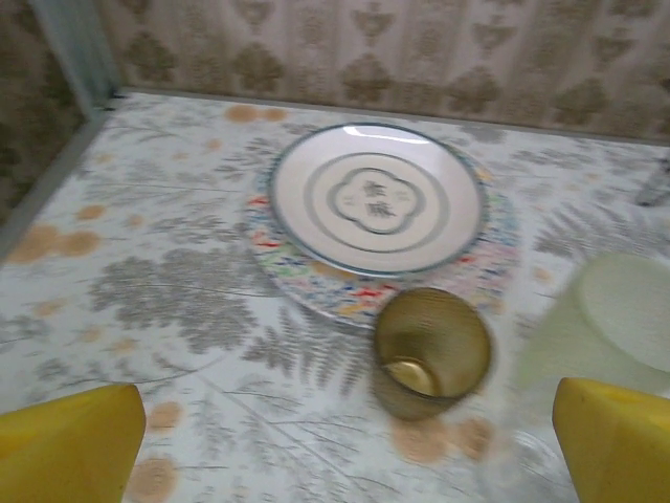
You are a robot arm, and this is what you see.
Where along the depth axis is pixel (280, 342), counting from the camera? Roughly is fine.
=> The camera is 32 cm from pixel (280, 342).
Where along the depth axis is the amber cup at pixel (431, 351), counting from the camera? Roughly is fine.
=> The camera is 30 cm from the amber cup at pixel (431, 351).
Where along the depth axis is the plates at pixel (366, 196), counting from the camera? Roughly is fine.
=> The camera is 40 cm from the plates at pixel (366, 196).
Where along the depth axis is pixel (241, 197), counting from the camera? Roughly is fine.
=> The camera is 41 cm from pixel (241, 197).
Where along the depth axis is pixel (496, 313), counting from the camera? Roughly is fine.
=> The camera is 35 cm from pixel (496, 313).
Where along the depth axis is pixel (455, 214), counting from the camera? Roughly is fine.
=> The camera is 38 cm from pixel (455, 214).
